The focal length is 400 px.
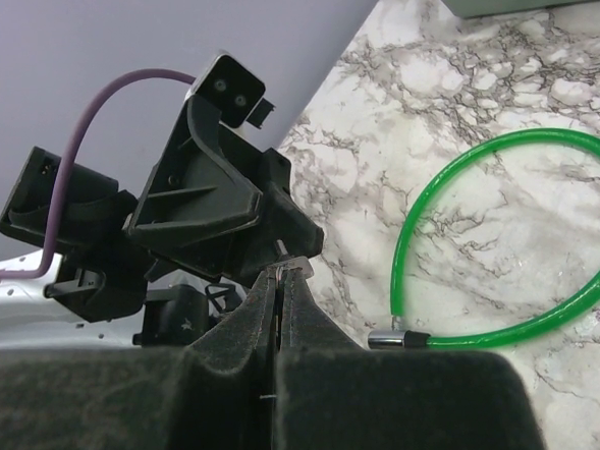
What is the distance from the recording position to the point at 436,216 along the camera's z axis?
409 mm

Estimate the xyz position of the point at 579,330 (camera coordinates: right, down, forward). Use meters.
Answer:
(0.203, 0.076, 0.285)

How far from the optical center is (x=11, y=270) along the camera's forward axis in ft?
1.145

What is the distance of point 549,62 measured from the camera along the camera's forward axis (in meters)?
0.386

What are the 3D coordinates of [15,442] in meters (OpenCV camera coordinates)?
(-0.021, 0.016, 0.029)

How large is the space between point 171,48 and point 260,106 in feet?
1.233

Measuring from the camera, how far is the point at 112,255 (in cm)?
30.9

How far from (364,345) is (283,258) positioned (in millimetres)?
246

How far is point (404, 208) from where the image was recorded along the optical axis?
0.442 m

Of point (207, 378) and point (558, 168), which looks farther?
point (558, 168)

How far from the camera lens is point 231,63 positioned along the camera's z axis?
277 mm

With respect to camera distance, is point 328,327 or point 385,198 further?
point 385,198

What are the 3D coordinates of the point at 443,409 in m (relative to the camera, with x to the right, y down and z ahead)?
(0.011, 0.014, 0.030)

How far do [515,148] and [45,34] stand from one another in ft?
1.931

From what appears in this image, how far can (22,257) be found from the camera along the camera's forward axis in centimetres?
36.7

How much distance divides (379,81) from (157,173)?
0.426 metres

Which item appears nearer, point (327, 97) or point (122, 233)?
point (122, 233)

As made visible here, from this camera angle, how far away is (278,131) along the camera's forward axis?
28.71 inches

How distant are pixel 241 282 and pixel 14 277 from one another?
0.239m

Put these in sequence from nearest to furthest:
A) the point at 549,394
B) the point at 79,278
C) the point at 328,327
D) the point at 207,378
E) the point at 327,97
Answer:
the point at 207,378
the point at 328,327
the point at 549,394
the point at 79,278
the point at 327,97

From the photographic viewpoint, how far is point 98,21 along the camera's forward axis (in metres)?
0.542

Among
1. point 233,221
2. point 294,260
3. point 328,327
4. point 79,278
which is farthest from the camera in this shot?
point 79,278

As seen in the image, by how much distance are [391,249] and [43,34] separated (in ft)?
1.728
